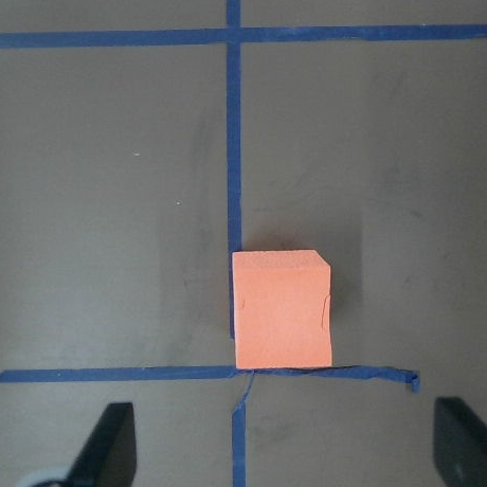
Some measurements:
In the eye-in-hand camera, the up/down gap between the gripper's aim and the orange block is 1.2 cm up.
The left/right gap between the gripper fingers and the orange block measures 0.9 cm right.
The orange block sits 29.8 cm from the camera.
